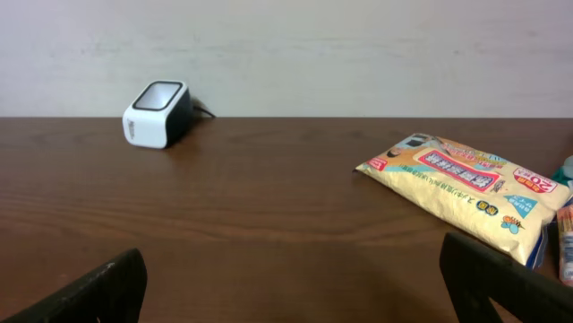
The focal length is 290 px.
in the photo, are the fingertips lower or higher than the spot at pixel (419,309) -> Higher.
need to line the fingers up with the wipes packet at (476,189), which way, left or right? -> Right.
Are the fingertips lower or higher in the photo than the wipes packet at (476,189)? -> Lower.
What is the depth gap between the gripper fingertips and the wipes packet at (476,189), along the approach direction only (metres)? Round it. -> About 0.21 m.
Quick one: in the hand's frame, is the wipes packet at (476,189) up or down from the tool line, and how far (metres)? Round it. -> Down: 0.09 m.
